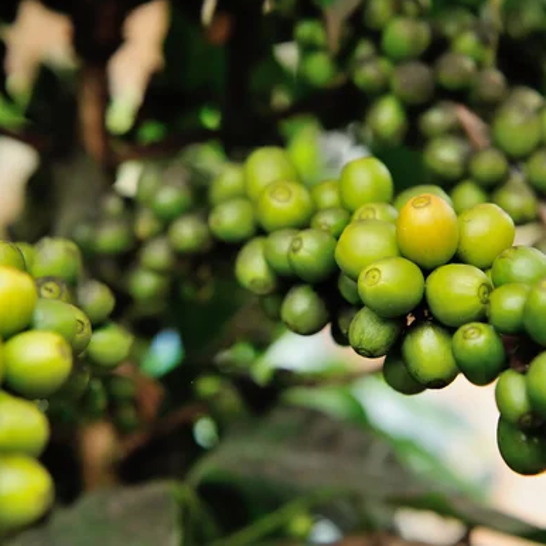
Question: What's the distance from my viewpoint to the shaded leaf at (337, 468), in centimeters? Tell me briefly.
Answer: Approximately 32.8 cm.

